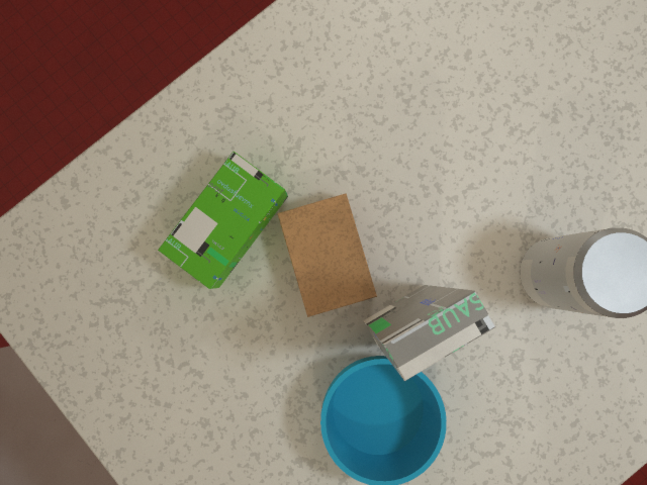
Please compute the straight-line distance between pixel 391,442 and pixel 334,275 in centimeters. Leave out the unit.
16.5
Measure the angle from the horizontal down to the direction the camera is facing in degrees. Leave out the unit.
87
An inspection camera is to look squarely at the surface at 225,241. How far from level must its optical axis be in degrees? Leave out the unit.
90
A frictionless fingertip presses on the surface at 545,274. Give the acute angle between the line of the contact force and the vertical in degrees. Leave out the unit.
90
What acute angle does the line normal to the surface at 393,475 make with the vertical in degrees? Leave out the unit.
87
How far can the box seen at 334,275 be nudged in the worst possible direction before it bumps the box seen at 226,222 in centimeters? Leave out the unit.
0.6
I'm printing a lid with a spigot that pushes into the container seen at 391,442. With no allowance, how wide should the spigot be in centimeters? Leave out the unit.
9.6
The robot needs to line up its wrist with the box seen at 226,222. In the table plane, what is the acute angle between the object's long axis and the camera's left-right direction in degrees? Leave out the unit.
53
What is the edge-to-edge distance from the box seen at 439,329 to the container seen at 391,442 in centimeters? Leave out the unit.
0.5
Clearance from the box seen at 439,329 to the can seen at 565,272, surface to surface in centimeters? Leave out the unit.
8.0
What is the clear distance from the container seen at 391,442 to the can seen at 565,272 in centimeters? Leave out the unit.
12.1
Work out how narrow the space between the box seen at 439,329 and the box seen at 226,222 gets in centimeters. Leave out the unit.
12.6
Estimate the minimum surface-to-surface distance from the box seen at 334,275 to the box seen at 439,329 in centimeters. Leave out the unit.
1.5
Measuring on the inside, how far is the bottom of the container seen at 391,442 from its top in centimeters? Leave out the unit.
4.8
